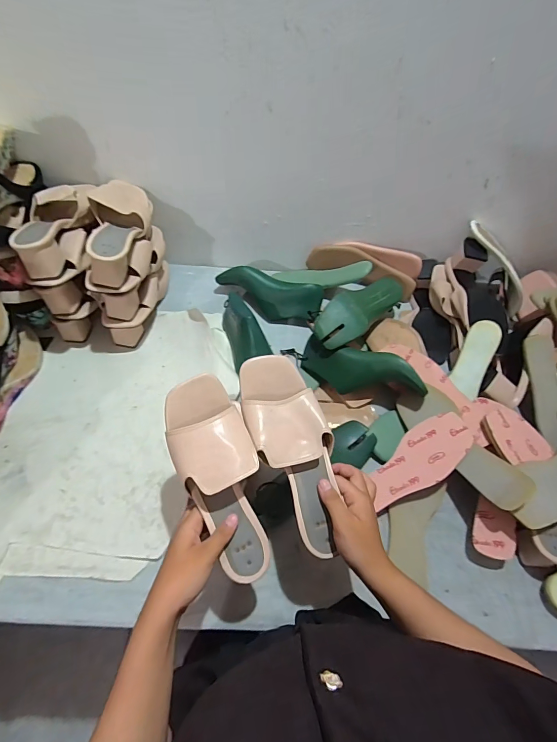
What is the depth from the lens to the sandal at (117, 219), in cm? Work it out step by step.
Opposite edges: (120, 180), (116, 289)
True size across the line of sight: about 18.2 cm
Size in pixels = sqrt((120 - 116)^2 + (289 - 180)^2) = 109 px
Focal length: about 370 px
Distance from the camera = focal length * true size / size in pixels = 370 * 18.2 / 109 = 61.8 cm
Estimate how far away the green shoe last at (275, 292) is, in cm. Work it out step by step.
Opposite edges: (215, 280), (320, 311)
True size across the line of sight: about 22.6 cm
Size in pixels = sqrt((320 - 215)^2 + (311 - 280)^2) = 109 px
Distance from the camera = focal length * true size / size in pixels = 370 * 22.6 / 109 = 76.7 cm
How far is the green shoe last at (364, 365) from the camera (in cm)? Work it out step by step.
Opposite edges: (301, 358), (426, 388)
True size across the line of sight: about 22.7 cm
Size in pixels = sqrt((426 - 301)^2 + (388 - 358)^2) = 129 px
Distance from the camera = focal length * true size / size in pixels = 370 * 22.7 / 129 = 65.1 cm
